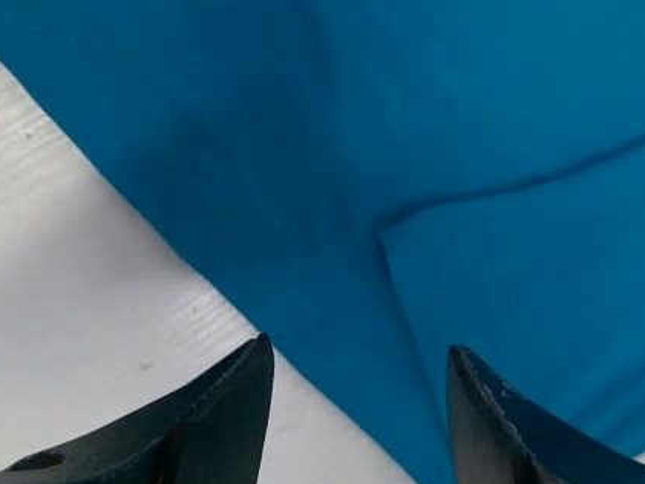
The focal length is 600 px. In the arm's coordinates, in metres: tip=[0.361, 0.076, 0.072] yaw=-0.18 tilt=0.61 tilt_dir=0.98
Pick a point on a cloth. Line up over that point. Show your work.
Cloth: pixel (566, 147)
Where the gripper would land: (318, 279)
Offset right in the picture ≈ 0.092 m
Offset up in the picture ≈ 0.042 m
Picture right, in the arm's axes = (cos(yaw), sin(yaw)) = (cos(-0.18), sin(-0.18)) = (0.984, -0.179)
Picture up, in the arm's axes = (-sin(yaw), cos(yaw)) = (0.179, 0.984)
Move = offset right · picture right + offset up · picture up = 0.092 · (0.984, -0.179) + 0.042 · (0.179, 0.984) = (0.098, 0.025) m
New position = tip + move = (0.361, 0.076) + (0.098, 0.025) = (0.459, 0.101) m
Distance to move = √(0.098² + 0.025²) = 0.101 m
Already lined up (within 0.02 m)? 0.101 ≥ 0.02, so no
